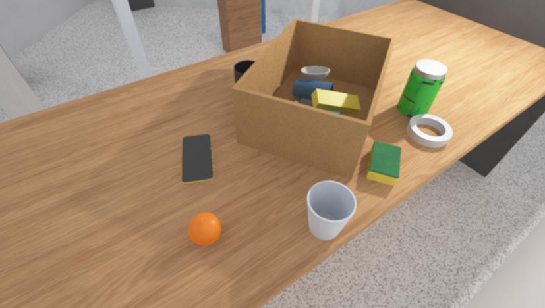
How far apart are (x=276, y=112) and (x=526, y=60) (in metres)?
1.067

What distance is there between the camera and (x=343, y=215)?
0.564m

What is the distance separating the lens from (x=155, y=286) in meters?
0.507

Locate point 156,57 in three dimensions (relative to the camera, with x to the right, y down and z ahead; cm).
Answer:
(-94.2, -78.6, 234.6)

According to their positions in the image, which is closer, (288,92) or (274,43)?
(274,43)

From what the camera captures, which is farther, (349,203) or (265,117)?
(265,117)

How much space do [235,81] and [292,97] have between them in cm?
17.9

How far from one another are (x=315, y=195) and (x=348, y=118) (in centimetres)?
16.4

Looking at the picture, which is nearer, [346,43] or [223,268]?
[223,268]

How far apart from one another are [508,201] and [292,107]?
1471 mm

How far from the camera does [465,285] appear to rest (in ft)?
3.830

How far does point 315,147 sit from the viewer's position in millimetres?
644

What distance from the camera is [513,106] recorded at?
869 mm

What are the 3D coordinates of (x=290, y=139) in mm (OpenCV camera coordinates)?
(43, -33, 660)

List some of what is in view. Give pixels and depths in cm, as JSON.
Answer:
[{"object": "bowl", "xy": [315, 71], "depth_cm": 88.0}, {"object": "sponge", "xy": [384, 163], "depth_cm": 66.3}, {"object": "cup", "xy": [330, 208], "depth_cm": 59.3}]

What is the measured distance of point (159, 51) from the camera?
2.411 metres

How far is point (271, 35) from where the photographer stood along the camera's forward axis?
2.638 metres

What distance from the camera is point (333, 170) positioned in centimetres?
67.3
